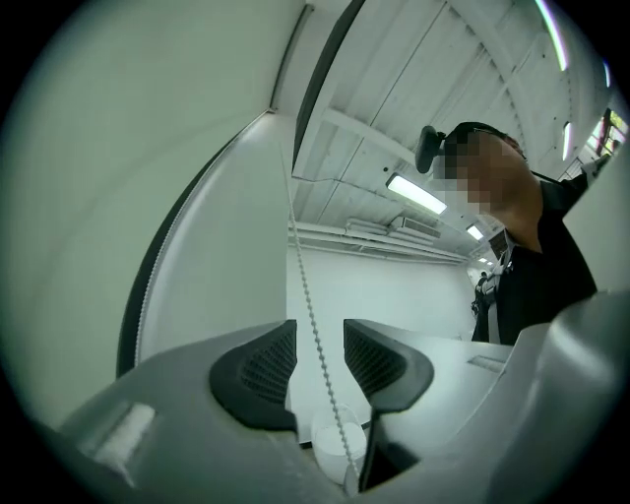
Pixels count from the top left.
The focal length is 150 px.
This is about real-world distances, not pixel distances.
Calculate the distance from the point at (451, 248) to the point at (366, 176).
3.39 metres
Estimate how far from the lens the point at (300, 357) is.
1.37 metres
What's the camera's distance to the point at (366, 260)?
2.36 metres
Give me the depth of the point at (321, 269).
2.01 metres
Are the camera and the point at (451, 236) separated by more than 6 metres? Yes or no?
no
Compared with the point at (451, 248), is the point at (444, 315) farther from the camera? Yes or no?
no
depth from camera for the point at (366, 176)
1.53 metres
